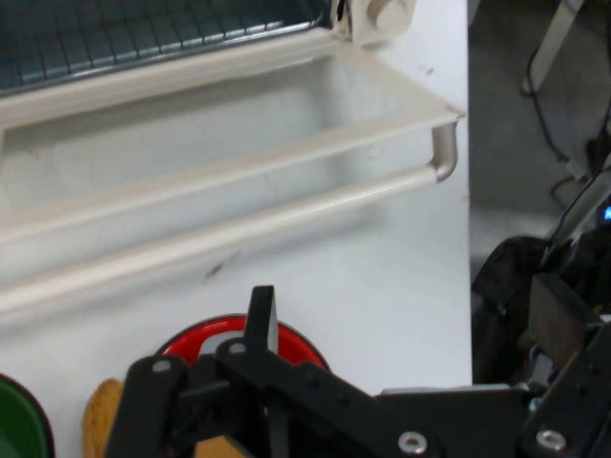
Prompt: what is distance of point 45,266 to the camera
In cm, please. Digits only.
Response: 51

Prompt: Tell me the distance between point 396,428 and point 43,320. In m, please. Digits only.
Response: 0.47

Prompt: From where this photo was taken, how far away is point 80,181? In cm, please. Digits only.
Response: 55

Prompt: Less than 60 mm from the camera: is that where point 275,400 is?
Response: No

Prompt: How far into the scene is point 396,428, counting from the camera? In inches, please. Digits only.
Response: 4

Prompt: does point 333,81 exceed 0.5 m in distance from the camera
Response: Yes

